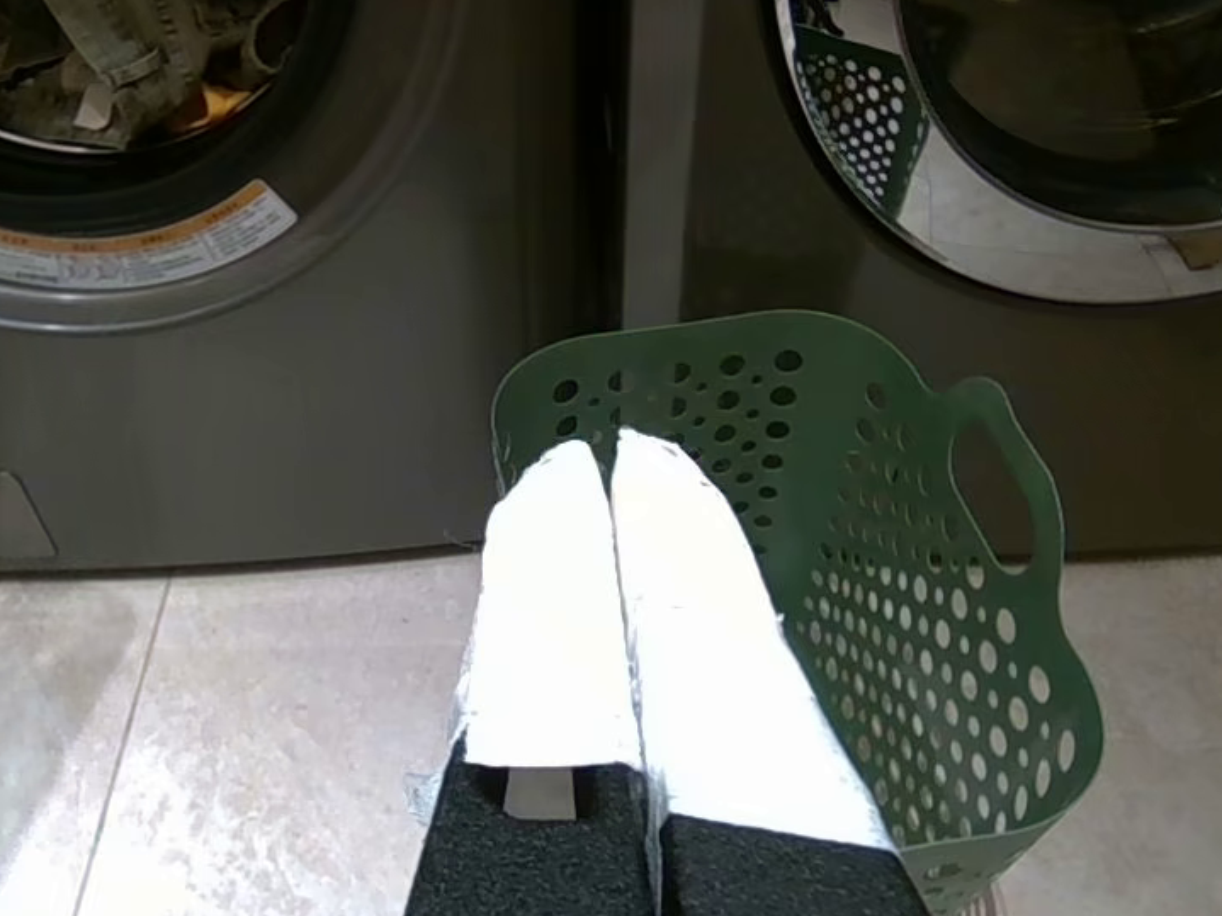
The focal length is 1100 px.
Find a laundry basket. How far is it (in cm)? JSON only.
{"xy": [787, 398], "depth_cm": 80.4}
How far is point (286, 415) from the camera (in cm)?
88.9
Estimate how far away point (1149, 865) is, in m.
0.805
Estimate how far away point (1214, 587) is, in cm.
97.6
